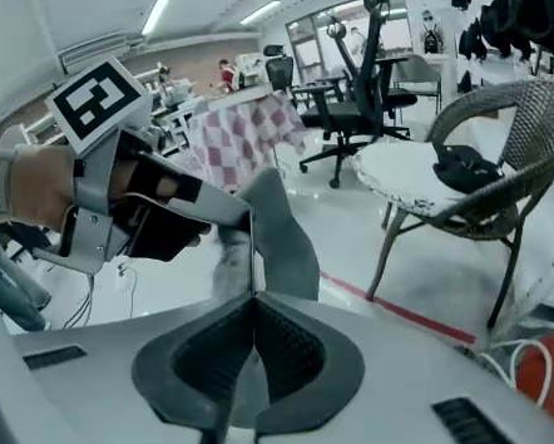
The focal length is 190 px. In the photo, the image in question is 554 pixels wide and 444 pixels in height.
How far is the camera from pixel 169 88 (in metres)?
1.799

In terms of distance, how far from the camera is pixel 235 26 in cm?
304.2

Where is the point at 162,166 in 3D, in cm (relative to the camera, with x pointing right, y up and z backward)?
(-7.9, 3.7, -11.3)

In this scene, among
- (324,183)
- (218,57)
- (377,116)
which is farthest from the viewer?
(218,57)

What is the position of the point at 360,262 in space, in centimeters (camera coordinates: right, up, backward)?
(33.6, -16.8, -74.4)

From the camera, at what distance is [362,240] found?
82.0 cm

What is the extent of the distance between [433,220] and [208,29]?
17.200 ft

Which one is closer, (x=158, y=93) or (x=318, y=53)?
(x=158, y=93)

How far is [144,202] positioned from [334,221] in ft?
2.984

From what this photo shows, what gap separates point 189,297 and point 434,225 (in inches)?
35.52

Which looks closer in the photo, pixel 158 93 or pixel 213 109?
pixel 213 109

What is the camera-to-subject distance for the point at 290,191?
123.8 cm

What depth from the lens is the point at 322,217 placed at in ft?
3.236

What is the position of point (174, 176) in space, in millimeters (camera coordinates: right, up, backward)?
(-72, 31, -119)

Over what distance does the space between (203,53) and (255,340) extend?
16.331 feet

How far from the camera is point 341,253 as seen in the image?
79.9cm

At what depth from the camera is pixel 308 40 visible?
3.365 meters

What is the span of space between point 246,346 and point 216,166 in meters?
0.771

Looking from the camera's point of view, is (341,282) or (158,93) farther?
(158,93)

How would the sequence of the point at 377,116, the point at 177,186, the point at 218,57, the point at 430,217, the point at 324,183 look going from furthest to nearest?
the point at 218,57 > the point at 324,183 > the point at 377,116 > the point at 430,217 > the point at 177,186

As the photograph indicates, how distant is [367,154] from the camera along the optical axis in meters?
0.506

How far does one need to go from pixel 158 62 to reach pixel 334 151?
397.4cm

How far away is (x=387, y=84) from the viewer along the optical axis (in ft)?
3.264
